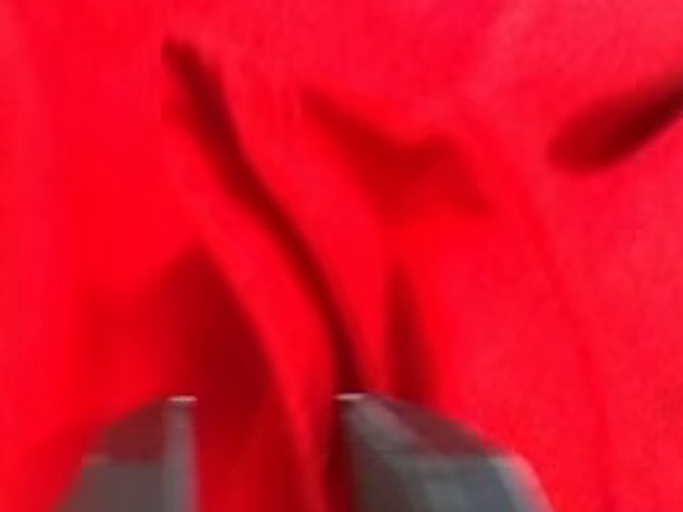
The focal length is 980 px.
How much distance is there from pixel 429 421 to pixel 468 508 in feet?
0.042

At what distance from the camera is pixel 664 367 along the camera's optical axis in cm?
11.1

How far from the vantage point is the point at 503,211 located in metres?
0.117

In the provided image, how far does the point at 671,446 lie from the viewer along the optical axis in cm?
10.7

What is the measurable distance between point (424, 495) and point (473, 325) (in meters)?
0.035

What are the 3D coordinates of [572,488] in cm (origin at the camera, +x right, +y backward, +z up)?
(2.2, -9.9, -2.3)

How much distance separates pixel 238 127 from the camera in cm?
12.1

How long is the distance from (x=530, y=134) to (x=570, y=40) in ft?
0.066

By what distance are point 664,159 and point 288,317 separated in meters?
0.056

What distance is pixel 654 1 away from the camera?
0.146m

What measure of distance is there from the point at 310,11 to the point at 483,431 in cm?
7.0

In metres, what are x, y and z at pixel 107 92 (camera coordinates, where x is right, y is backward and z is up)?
(-0.030, -0.126, 0.021)

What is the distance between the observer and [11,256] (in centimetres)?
11.0

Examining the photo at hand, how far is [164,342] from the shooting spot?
10.3 centimetres

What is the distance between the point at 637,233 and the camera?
0.122m

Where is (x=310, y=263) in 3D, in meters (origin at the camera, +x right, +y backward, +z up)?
(-0.004, -0.108, -0.001)

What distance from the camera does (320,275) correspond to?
107 millimetres

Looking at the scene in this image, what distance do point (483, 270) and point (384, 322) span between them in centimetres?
1.3
